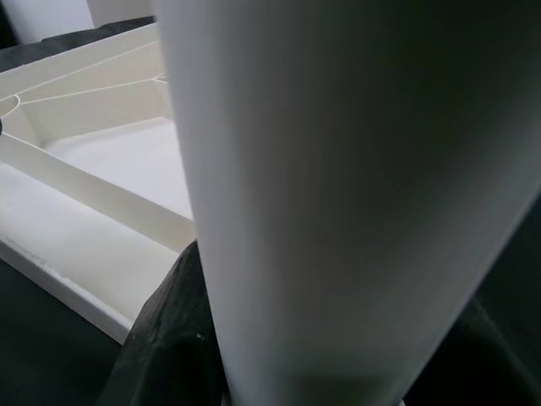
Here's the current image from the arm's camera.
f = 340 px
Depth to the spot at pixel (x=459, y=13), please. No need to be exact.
Approximately 3 centimeters.
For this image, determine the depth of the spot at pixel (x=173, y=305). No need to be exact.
6 centimeters from the camera.
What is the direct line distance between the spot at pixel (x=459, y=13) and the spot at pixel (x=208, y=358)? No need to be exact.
Straight line: 6 centimeters.
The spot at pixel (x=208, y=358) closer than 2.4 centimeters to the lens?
No.
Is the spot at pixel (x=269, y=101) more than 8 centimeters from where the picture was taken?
No.
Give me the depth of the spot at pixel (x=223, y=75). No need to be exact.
It's 4 centimeters away.
